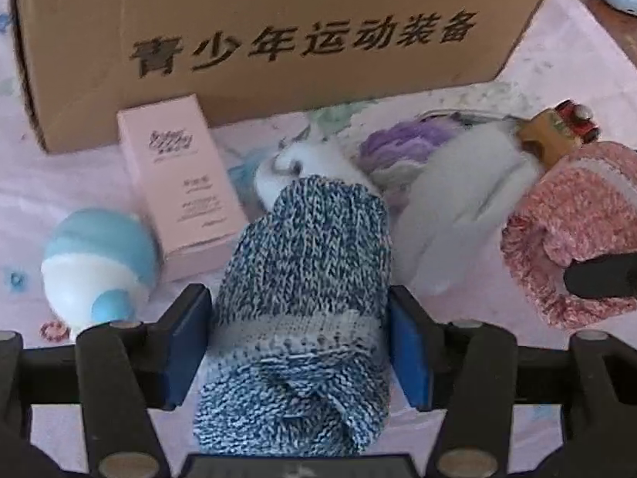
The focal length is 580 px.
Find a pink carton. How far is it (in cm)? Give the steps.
Location: (181, 183)
Edge pixels: (139, 202), (226, 168)
Apparent span = √((226 - 139)² + (202 - 168)²) = 93 px
Actual span ≈ 4.0 cm
Depth = focal length · actual span / apparent span = 580 · 4.0 / 93 = 24.9 cm
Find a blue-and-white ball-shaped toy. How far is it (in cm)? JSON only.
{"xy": [99, 268], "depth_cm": 19.8}
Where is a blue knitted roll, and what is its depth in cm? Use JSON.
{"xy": [296, 322], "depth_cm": 12.5}
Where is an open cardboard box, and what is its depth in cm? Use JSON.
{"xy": [273, 28], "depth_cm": 25.7}
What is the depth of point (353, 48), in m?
0.290
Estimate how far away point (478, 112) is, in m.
0.334
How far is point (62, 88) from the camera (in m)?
0.238
